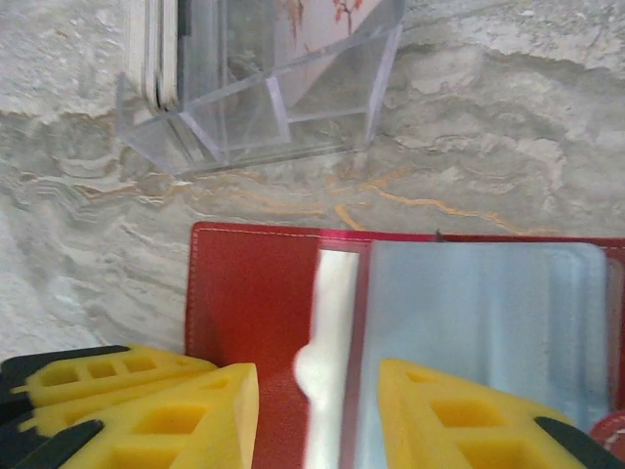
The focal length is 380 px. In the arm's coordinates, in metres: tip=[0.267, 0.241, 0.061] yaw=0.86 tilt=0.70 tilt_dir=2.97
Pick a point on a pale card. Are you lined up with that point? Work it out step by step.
Pale card: pixel (332, 323)
Where the gripper would land if it went straight down: (363, 354)
Error right in the picture ≈ -0.012 m
Error up in the picture ≈ 0.009 m
Picture right, in the arm's axes = (cos(yaw), sin(yaw)) = (cos(0.86), sin(0.86)) = (0.652, 0.758)
Picture up, in the arm's axes = (-sin(yaw), cos(yaw)) = (-0.758, 0.652)
Move = error right × picture right + error up × picture up = -0.012 × (0.652, 0.758) + 0.009 × (-0.758, 0.652) = (-0.015, -0.003) m
Target = tip + move = (0.267, 0.241) + (-0.015, -0.003) = (0.252, 0.238) m
Distance to move = √((-0.015)² + (-0.003)²) = 0.015 m
Lined up (within 0.02 m)? 0.015 < 0.02, so yes
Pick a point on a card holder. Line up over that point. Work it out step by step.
Card holder: pixel (249, 294)
Where the gripper would land if it went straight down: (363, 354)
Error right in the picture ≈ -0.047 m
Error up in the picture ≈ 0.021 m
Picture right, in the arm's axes = (cos(yaw), sin(yaw)) = (cos(0.86), sin(0.86)) = (0.652, 0.758)
Picture up, in the arm's axes = (-sin(yaw), cos(yaw)) = (-0.758, 0.652)
Move = error right × picture right + error up × picture up = -0.047 × (0.652, 0.758) + 0.021 × (-0.758, 0.652) = (-0.047, -0.022) m
Target = tip + move = (0.267, 0.241) + (-0.047, -0.022) = (0.220, 0.219) m
Distance to move = √((-0.047)² + (-0.022)²) = 0.052 m
Lined up before moving (within 0.02 m)? 0.052 ≥ 0.02, so no
